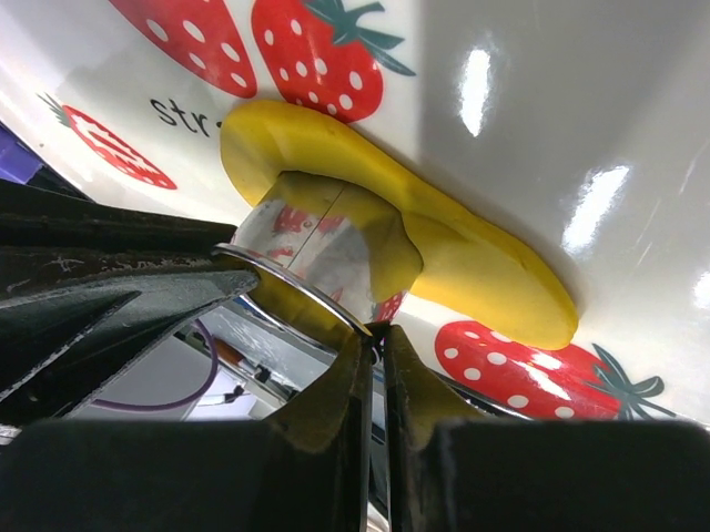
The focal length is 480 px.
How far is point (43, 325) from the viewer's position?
0.431 feet

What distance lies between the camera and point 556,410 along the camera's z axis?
0.199 meters

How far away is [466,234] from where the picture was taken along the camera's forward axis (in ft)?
0.389

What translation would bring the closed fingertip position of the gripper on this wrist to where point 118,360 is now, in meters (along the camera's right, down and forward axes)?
(-0.081, 0.009, 0.004)

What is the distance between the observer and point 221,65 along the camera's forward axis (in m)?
0.123

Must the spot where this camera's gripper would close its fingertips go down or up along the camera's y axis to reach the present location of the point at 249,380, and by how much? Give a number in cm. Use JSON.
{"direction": "down", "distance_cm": 16.6}

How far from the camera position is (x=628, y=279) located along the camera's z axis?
0.104 meters

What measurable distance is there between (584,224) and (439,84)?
42 mm

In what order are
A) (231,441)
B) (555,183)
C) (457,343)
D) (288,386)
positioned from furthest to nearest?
(288,386) > (457,343) > (555,183) > (231,441)

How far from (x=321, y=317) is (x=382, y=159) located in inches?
2.40

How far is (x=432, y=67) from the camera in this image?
0.085m

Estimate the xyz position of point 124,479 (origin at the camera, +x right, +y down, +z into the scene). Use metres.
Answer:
(-0.015, 0.014, 0.032)

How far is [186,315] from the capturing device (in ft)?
0.514

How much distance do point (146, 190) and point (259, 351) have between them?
0.410m

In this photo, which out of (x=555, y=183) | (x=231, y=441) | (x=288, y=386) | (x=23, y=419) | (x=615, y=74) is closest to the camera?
(x=231, y=441)

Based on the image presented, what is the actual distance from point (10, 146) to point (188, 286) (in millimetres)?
291

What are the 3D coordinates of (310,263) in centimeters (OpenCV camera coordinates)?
(-1.2, -0.1, 12.9)

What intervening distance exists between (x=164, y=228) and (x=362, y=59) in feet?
0.257

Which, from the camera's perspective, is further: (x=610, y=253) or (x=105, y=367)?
(x=105, y=367)

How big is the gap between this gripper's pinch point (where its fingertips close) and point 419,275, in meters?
0.023

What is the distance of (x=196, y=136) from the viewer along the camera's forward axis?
16.8 centimetres

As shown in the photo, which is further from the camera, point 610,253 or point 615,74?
point 610,253

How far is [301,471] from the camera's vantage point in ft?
0.130

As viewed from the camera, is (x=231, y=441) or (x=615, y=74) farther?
(x=615, y=74)

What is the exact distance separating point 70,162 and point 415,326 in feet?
0.785

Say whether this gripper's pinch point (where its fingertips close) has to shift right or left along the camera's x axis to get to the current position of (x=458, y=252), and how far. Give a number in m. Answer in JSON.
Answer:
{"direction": "right", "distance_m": 0.020}

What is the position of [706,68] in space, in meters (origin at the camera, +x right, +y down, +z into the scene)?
(0.046, -0.026, 0.060)
